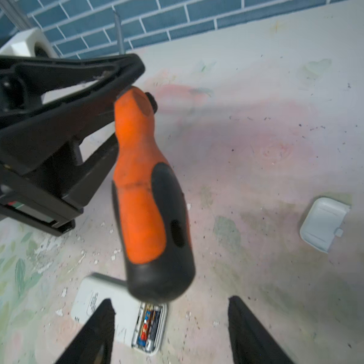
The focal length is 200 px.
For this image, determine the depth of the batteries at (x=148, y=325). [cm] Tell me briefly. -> The z-distance from the camera to the batteries at (x=148, y=325) is 22.9cm.
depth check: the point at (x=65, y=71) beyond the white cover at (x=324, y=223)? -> No
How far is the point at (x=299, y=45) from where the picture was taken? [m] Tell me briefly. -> Seen from the camera, the point at (x=299, y=45) lies at a depth of 0.380m.
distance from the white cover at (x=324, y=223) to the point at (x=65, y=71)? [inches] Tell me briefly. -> The Euclidean distance from the white cover at (x=324, y=223) to the point at (x=65, y=71) measures 10.8in.
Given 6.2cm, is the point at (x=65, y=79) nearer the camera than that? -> No
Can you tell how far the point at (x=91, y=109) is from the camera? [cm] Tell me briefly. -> In camera coordinates, the point at (x=91, y=109) has a depth of 10.0cm.
